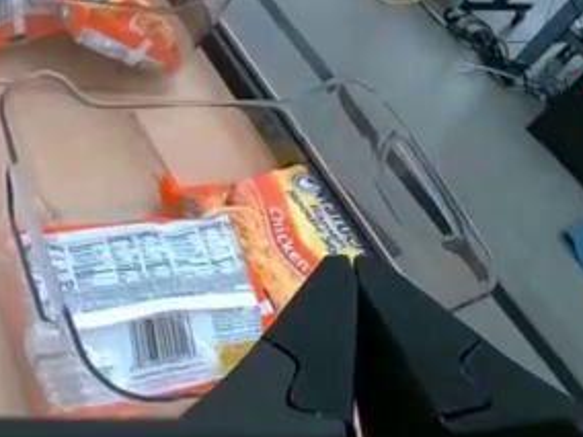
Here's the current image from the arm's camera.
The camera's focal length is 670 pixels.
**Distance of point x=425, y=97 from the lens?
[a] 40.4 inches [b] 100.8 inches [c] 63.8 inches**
b

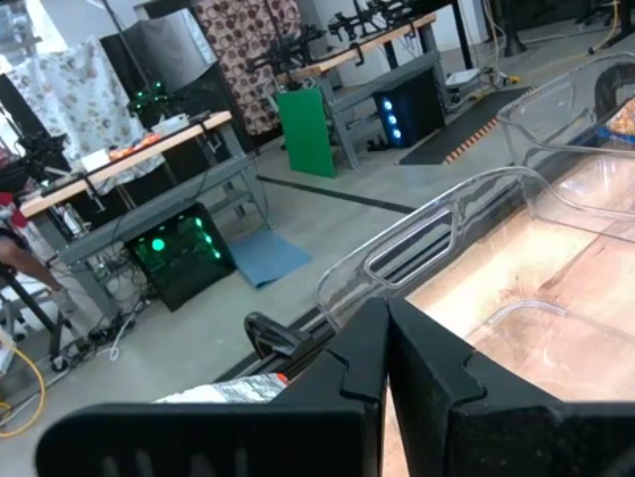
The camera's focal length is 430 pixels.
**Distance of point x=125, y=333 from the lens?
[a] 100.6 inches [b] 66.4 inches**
a

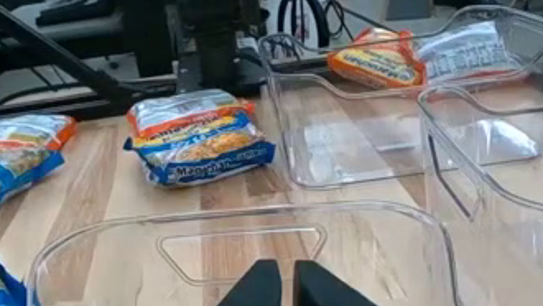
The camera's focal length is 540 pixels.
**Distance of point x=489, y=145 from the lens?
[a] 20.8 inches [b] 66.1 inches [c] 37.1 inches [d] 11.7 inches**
a

